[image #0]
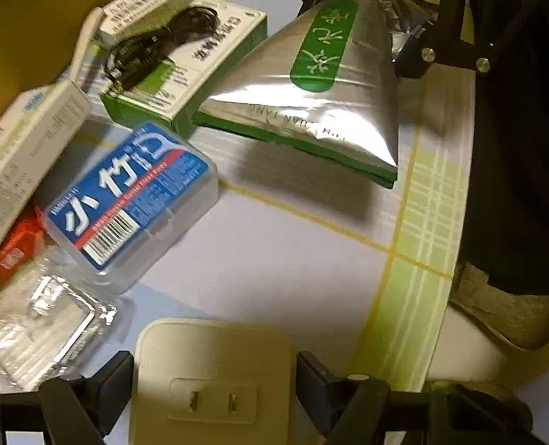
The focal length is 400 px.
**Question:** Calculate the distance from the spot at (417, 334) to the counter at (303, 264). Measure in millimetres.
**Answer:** 73 millimeters.

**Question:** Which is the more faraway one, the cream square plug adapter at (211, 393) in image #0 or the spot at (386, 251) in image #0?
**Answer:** The spot at (386, 251) in image #0.

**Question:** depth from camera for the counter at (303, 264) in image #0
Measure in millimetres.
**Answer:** 210 millimeters.

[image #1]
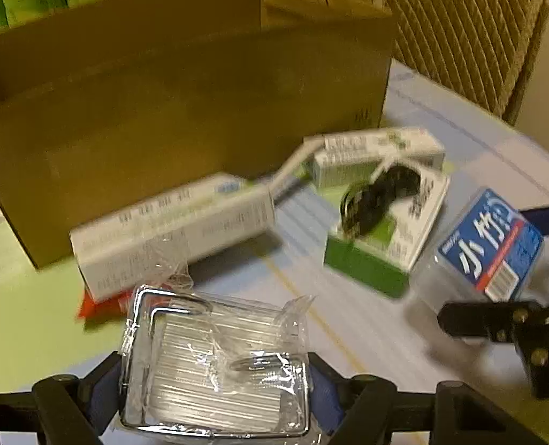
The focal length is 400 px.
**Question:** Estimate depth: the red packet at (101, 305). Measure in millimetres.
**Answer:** 211 millimeters.

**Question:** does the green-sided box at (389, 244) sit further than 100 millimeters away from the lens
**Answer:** Yes.

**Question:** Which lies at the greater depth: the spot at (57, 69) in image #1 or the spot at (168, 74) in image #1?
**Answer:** The spot at (57, 69) in image #1.

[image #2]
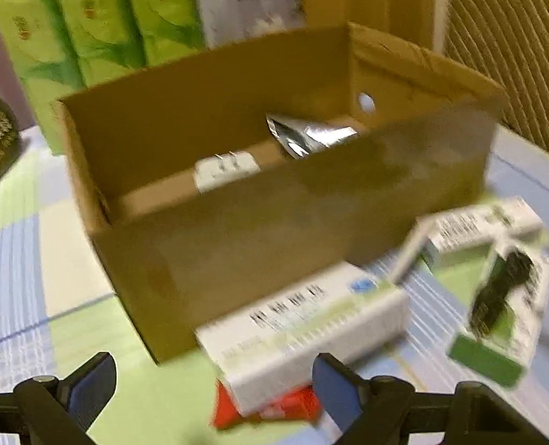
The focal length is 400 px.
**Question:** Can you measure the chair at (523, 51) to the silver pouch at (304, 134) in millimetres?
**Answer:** 724 millimeters.

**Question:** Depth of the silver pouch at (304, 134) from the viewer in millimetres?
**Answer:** 400 millimeters.

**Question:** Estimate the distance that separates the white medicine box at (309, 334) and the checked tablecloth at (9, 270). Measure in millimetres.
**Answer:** 306 millimeters.

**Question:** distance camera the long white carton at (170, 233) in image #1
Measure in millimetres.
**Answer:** 216 millimeters.

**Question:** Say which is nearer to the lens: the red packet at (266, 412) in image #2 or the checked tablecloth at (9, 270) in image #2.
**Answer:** The red packet.

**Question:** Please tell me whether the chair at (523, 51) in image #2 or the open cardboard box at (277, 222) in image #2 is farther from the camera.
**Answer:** The chair.

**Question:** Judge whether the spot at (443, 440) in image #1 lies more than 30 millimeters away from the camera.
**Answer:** Yes.

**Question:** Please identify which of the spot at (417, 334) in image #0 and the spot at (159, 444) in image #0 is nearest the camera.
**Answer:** The spot at (159, 444) in image #0.

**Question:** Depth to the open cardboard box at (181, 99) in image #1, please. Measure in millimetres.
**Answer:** 235 millimeters.

